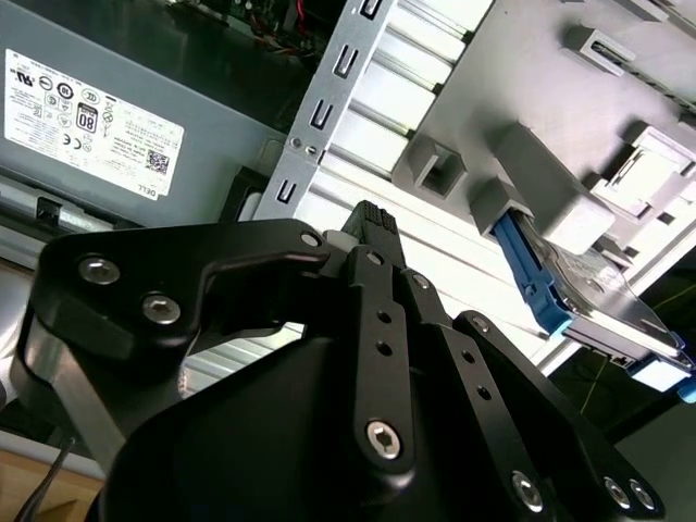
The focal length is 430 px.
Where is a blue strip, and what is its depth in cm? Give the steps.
Position in the image: (535, 280)
Opposite edges: (515, 282), (542, 268)
Size in pixels = sqrt((542 - 515)^2 + (282 - 268)^2) = 30 px
Physical size: about 2.0 cm
Depth = focal length * physical size / size in pixels = 430 * 2.0 / 30 = 28.7 cm
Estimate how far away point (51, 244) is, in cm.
7.3
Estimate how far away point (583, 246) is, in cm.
22.7
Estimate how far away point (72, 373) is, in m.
0.069
